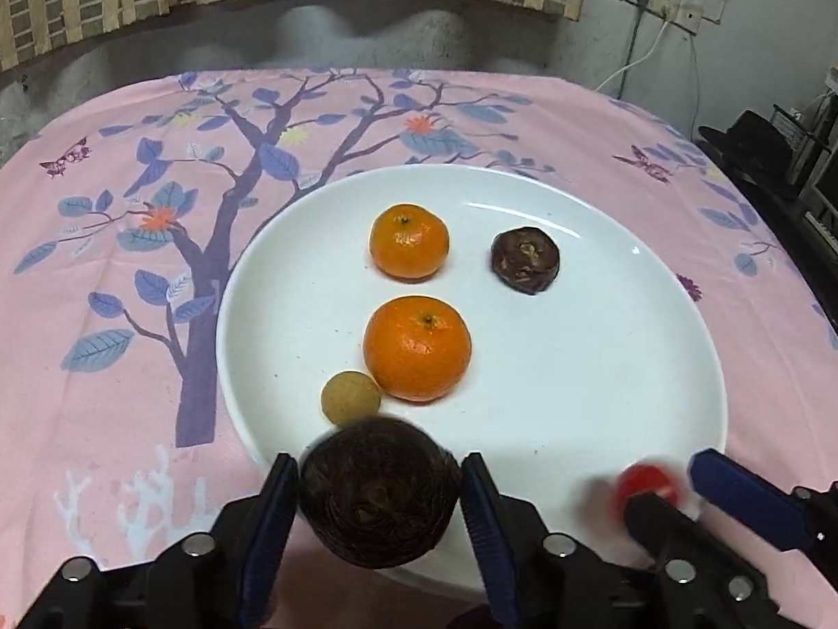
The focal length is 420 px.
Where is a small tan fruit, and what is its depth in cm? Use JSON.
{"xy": [351, 397], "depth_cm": 16.6}
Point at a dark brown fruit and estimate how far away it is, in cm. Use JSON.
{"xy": [381, 504], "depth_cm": 10.2}
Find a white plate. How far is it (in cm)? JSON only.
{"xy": [625, 390], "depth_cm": 19.8}
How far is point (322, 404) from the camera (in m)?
0.170
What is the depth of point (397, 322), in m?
0.168
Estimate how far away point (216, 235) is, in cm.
25.6
